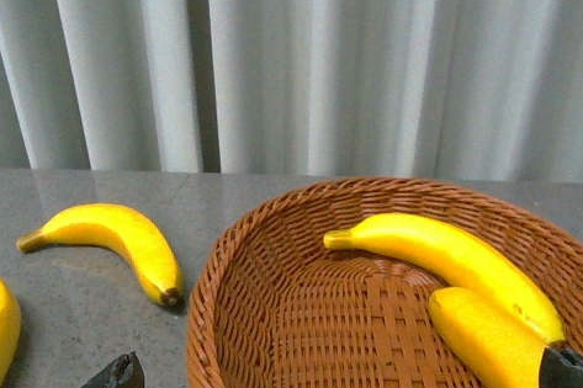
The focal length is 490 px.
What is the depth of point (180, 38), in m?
0.56
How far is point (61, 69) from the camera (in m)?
0.61
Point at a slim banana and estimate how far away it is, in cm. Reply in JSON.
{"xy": [432, 244], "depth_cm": 37.8}
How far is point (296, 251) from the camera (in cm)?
39.9
